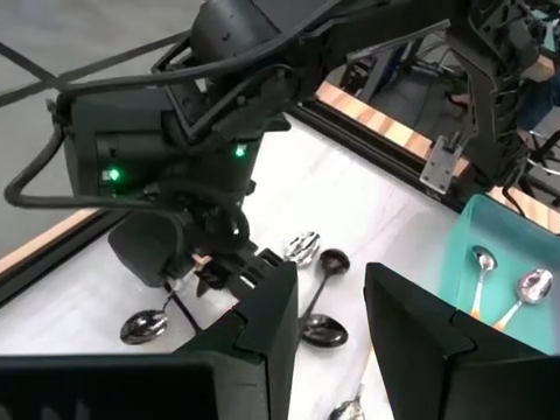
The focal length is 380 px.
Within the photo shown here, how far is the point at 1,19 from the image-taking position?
2.123 m

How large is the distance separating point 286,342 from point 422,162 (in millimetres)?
665

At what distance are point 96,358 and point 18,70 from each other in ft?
7.644

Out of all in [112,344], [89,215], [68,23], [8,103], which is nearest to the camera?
[112,344]

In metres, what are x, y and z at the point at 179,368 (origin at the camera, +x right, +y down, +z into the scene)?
(-0.009, 0.015, 0.035)

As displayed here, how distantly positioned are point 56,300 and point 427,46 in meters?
2.962

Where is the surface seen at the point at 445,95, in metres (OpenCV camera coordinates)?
(1.205, -0.838, 2.702)

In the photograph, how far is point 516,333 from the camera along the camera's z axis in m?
0.475

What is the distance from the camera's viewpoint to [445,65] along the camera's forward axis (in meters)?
2.682

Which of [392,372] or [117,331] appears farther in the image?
[117,331]

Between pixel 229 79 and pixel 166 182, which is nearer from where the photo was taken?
pixel 229 79

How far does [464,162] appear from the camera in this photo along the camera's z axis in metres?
0.714

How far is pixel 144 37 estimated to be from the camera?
7.846 feet

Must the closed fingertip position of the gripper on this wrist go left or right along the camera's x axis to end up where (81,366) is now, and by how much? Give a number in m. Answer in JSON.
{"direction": "left", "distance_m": 0.034}

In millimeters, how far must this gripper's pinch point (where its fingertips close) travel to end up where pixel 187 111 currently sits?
159

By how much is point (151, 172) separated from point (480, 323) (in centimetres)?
21.0

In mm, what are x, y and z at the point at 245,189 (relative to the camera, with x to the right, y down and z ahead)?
(-26, -15, 287)

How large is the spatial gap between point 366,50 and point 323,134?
1.397ft

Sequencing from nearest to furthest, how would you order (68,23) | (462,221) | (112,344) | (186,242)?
(186,242) < (112,344) < (462,221) < (68,23)

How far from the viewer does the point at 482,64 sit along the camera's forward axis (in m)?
0.372

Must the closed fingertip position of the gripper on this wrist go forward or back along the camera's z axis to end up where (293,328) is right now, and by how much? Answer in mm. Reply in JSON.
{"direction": "back", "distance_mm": 22}

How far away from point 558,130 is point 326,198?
8.297 ft

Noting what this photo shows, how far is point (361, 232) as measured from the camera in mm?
531

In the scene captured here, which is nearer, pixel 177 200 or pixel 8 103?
pixel 177 200

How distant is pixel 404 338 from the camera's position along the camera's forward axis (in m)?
0.075

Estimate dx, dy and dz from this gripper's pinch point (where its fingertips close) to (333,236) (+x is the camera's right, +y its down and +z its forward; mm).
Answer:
(58, 16, 404)

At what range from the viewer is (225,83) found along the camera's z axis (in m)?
0.227
